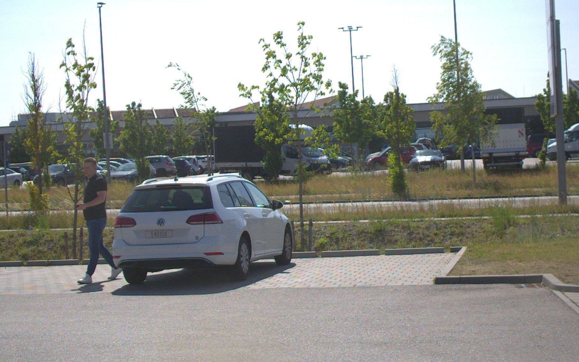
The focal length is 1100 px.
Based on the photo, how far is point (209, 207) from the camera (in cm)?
1431

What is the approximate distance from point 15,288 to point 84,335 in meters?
5.84

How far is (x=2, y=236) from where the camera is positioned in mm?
28680

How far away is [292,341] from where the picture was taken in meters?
9.48

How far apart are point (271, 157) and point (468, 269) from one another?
4533cm

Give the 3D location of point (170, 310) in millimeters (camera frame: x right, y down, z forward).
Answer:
(-1302, 1406, 12023)

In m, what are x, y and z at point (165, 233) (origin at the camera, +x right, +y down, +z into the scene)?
(-1.65, 0.69, 14.64)

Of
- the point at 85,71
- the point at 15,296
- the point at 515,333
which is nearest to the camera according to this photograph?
the point at 515,333

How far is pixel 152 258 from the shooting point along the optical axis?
14.4 metres

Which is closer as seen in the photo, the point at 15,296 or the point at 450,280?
the point at 450,280

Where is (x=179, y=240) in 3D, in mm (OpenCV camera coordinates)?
(-1452, 774, 14434)

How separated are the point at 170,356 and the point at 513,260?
26.4 feet

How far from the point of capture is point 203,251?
1434 cm

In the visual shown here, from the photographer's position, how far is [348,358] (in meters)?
8.52

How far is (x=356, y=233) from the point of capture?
2669 centimetres

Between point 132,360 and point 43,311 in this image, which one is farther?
point 43,311

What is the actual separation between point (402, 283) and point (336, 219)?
45.4ft

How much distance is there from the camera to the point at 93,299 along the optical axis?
13522 mm

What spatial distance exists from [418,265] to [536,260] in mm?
1870

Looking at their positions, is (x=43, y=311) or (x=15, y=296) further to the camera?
(x=15, y=296)

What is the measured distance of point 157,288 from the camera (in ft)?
48.3

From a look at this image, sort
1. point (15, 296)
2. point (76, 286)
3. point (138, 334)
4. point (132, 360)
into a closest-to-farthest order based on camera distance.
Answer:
1. point (132, 360)
2. point (138, 334)
3. point (15, 296)
4. point (76, 286)

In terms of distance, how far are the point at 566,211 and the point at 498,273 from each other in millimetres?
12193
